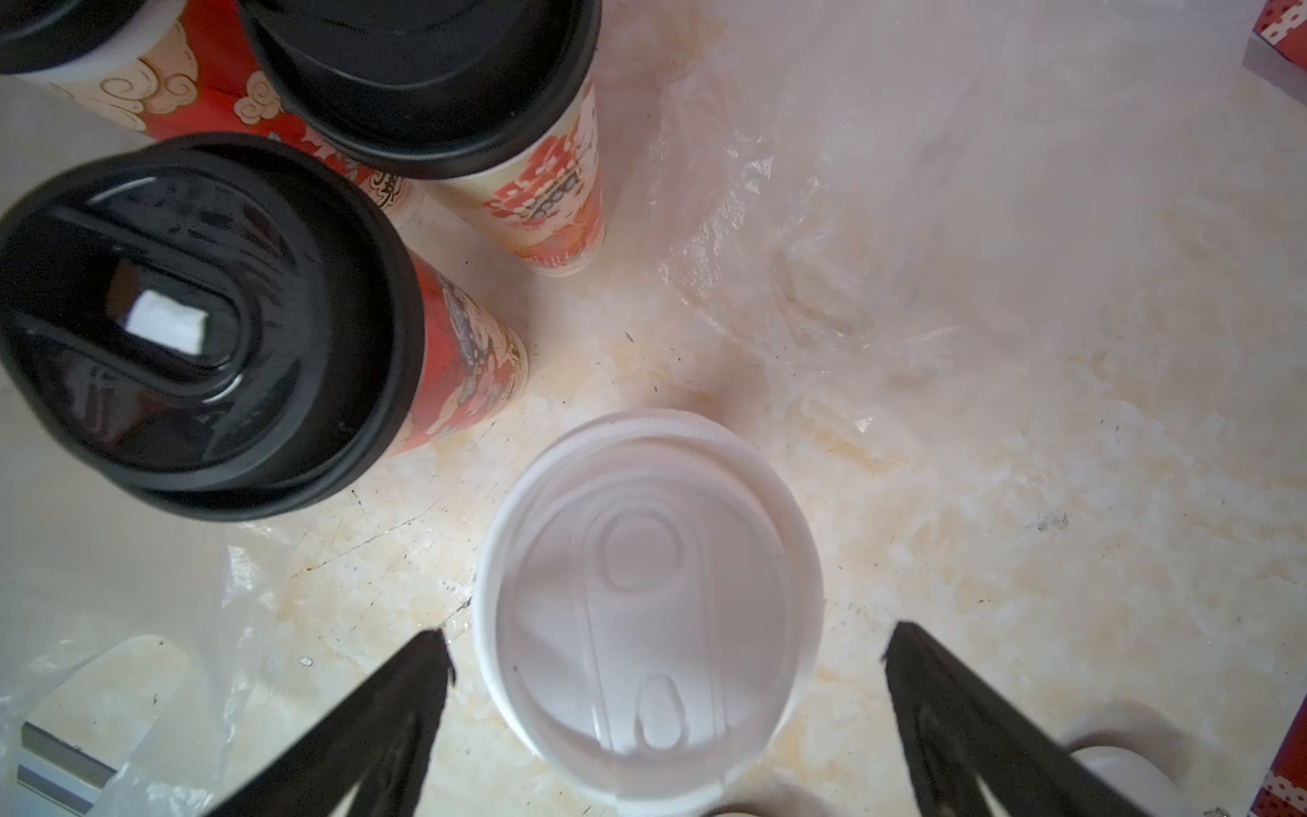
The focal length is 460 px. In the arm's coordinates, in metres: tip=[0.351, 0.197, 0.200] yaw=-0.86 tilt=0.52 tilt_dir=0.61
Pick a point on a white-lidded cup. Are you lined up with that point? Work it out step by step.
White-lidded cup: at (647, 597)
Where the gripper would land: (658, 640)
Offset right in the picture ≈ -0.003 m
Offset up in the picture ≈ 0.009 m
Picture right, in the arm's axes = (cos(yaw), sin(yaw)) = (cos(-0.86), sin(-0.86)) = (0.652, -0.758)
Picture up, in the arm's axes = (-sin(yaw), cos(yaw)) = (0.758, 0.652)
Move = offset right × picture right + offset up × picture up = -0.003 × (0.652, -0.758) + 0.009 × (0.758, 0.652) = (0.005, 0.008) m
New position = tip + move = (0.351, 0.197) + (0.005, 0.008) = (0.356, 0.205) m
Length of the move = √(0.005² + 0.008²) = 0.009 m
Lined up (within 0.02 m)? 0.009 < 0.02, so yes
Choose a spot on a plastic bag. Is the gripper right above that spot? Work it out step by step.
Plastic bag: at (896, 177)
Where the gripper would land: (658, 640)
Offset right in the picture ≈ 0.161 m
Offset up in the picture ≈ 0.196 m
Picture right, in the arm's axes = (cos(yaw), sin(yaw)) = (cos(-0.86), sin(-0.86)) = (0.652, -0.758)
Picture up, in the arm's axes = (-sin(yaw), cos(yaw)) = (0.758, 0.652)
Move = offset right × picture right + offset up × picture up = 0.161 × (0.652, -0.758) + 0.196 × (0.758, 0.652) = (0.254, 0.006) m
New position = tip + move = (0.351, 0.197) + (0.254, 0.006) = (0.605, 0.203) m
Length of the move = √(0.254² + 0.006²) = 0.254 m
Lined up (within 0.02 m)? 0.254 ≥ 0.02, so no
